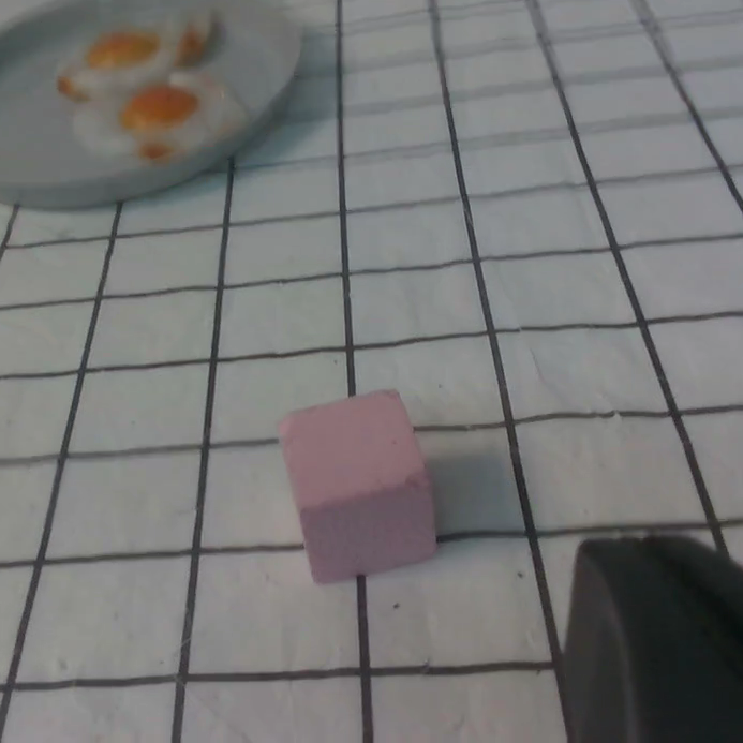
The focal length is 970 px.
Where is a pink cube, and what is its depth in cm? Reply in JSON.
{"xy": [353, 455], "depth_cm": 25.5}
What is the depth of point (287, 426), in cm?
26.7
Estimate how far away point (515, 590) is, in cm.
26.0
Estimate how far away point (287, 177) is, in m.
0.417
